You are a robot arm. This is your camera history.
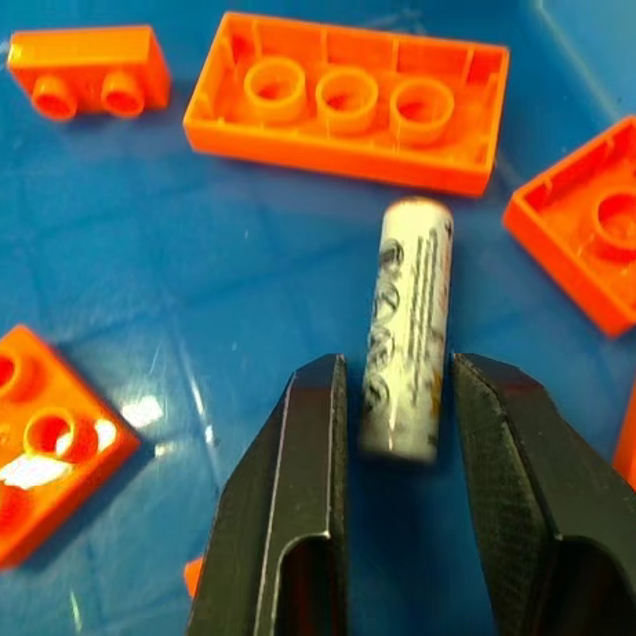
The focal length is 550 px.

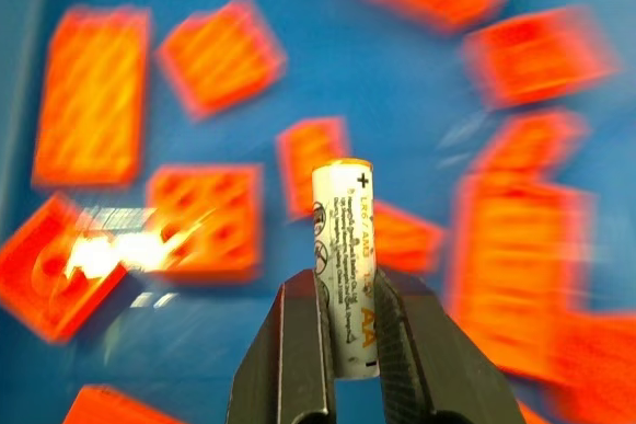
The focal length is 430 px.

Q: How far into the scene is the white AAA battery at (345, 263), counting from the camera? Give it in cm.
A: 9.3 cm
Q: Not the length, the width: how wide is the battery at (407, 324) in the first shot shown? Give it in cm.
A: 1.5 cm
